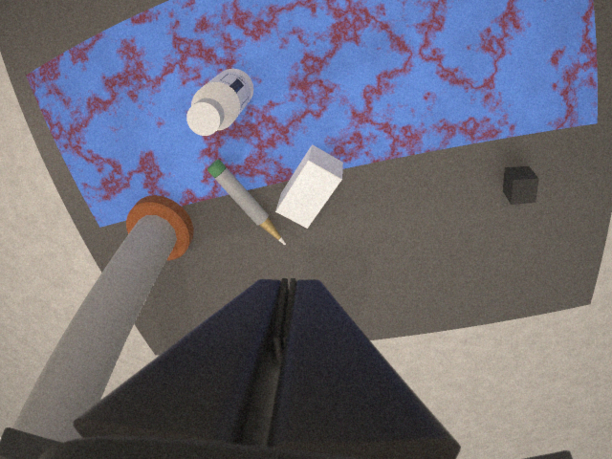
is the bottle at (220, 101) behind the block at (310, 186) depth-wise no
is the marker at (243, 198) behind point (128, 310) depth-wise yes
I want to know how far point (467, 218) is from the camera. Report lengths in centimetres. 47.7 cm
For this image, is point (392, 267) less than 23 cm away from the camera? no
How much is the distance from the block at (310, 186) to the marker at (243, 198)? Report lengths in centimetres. 8.9 cm
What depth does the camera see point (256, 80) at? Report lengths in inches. 16.1 in
